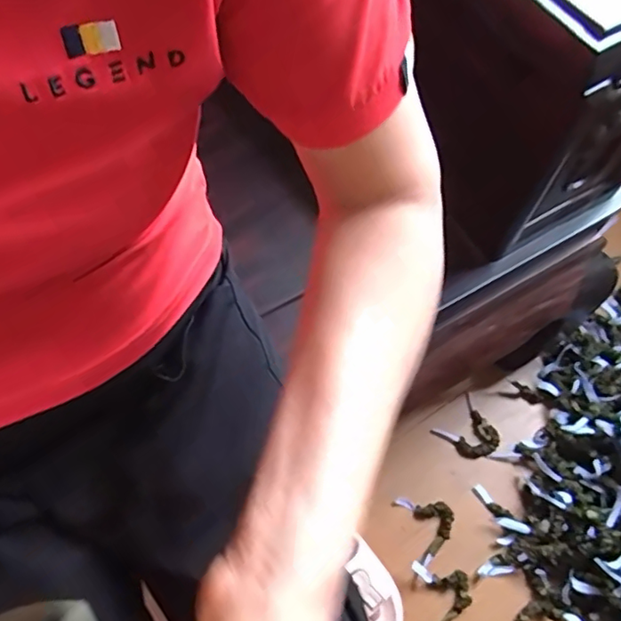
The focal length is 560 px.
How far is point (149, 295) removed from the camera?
358 mm

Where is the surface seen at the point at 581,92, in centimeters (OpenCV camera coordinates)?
(19.8, -16.0, 41.1)

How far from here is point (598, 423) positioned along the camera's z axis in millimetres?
872

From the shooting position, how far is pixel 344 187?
0.982 feet

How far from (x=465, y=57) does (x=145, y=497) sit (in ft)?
1.54

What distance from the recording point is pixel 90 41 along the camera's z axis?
0.18 m

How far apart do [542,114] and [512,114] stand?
0.05 m

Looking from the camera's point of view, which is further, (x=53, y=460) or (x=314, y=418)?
(x=53, y=460)

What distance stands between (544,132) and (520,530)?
2.018 feet

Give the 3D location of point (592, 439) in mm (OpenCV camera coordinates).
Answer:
(437, 201, 870)

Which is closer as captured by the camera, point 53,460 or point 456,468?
point 53,460

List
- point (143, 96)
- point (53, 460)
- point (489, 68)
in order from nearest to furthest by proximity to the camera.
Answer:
point (143, 96) → point (53, 460) → point (489, 68)

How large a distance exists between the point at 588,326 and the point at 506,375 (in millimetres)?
215

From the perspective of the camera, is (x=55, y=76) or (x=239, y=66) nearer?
(x=55, y=76)

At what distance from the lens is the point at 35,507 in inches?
14.43

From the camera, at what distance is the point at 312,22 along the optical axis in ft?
0.70

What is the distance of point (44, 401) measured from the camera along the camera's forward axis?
13.36 inches

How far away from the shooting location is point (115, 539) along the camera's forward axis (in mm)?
374

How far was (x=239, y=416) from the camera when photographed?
1.378 ft

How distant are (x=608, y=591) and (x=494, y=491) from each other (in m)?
0.19

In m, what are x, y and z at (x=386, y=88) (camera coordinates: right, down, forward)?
(0.034, -0.101, 0.254)

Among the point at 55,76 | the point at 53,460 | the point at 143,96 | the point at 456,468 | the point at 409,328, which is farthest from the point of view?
the point at 456,468

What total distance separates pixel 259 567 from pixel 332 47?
212mm
